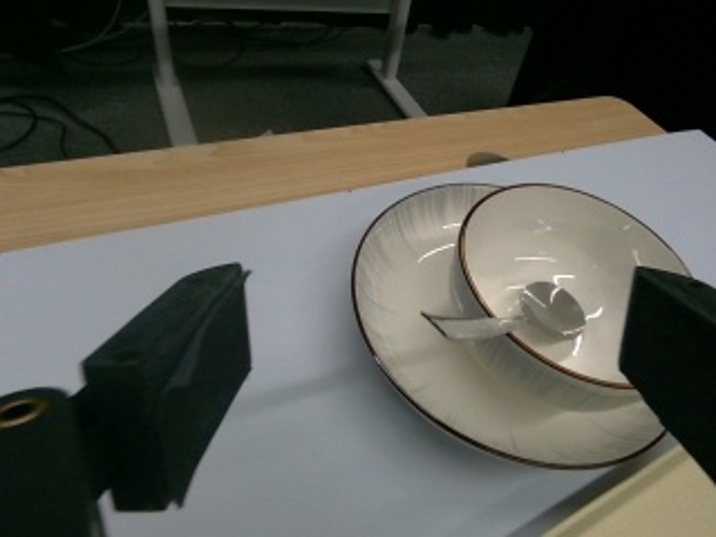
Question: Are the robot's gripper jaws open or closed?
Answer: Open

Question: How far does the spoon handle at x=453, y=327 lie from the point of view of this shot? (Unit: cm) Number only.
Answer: 20.0

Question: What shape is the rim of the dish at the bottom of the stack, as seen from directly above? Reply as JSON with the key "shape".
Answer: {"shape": "round"}

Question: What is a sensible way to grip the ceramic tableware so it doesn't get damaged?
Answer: Gently, without squeezing hard

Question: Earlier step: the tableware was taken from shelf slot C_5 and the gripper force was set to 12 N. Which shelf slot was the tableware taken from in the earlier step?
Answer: The tableware was taken from shelf slot C_5.

